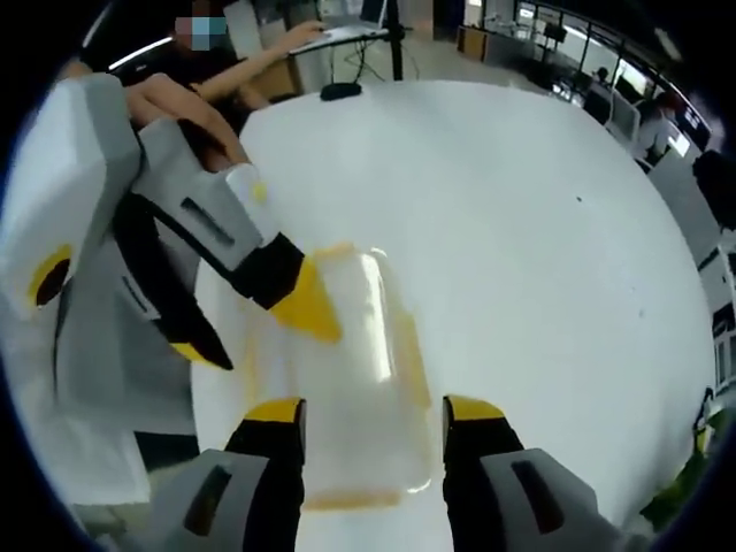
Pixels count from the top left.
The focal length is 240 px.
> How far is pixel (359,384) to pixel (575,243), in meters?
Roughly 0.322 meters.
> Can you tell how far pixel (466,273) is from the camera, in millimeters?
Roughly 236 millimeters.
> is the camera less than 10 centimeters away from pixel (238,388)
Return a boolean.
False
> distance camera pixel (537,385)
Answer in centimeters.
Roughly 17.9 centimeters.
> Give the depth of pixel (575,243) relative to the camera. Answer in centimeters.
Roughly 24.0 centimeters.
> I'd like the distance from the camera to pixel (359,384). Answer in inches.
Roughly 7.9 inches.
